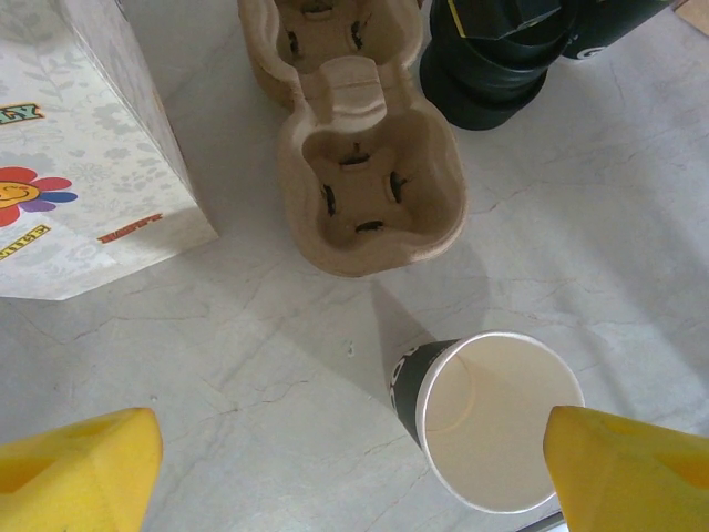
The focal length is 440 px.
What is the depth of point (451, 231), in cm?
25.6
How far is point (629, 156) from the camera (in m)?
0.372
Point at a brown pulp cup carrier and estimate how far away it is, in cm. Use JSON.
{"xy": [370, 176], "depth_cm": 29.6}
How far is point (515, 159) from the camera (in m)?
0.354
